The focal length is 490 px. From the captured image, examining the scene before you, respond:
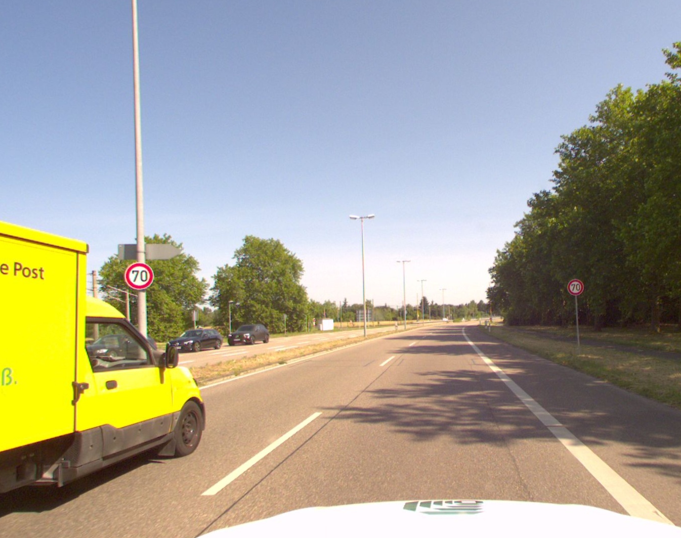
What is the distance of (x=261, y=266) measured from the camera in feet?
273

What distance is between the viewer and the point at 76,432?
431 cm

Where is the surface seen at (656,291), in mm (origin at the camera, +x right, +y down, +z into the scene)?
(22377, 1415, 31039)

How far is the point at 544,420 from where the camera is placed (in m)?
6.63

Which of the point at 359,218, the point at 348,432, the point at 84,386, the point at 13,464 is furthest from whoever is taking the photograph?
the point at 359,218

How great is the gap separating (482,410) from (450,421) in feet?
3.22

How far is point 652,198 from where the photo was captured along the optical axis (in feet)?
63.9

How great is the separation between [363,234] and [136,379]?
124 ft

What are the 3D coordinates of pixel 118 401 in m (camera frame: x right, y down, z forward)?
(-1.93, 1.20, 4.83)

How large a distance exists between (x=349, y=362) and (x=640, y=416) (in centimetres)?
1221

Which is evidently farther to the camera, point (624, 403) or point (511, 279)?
point (511, 279)

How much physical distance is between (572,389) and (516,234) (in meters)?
57.3

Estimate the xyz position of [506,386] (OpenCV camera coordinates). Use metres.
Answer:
(3.75, 2.57, 10.31)

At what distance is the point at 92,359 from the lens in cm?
514

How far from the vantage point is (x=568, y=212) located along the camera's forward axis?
99.3ft

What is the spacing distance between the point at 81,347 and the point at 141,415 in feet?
2.75

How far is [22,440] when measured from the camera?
3.87 m

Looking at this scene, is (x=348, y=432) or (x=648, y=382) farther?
(x=648, y=382)

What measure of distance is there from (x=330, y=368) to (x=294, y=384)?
3.73 m

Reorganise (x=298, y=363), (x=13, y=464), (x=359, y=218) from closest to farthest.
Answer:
(x=13, y=464) < (x=298, y=363) < (x=359, y=218)

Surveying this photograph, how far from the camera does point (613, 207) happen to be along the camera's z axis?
29.4m

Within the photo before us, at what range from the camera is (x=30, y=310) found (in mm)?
4279

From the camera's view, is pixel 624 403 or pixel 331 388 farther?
pixel 331 388
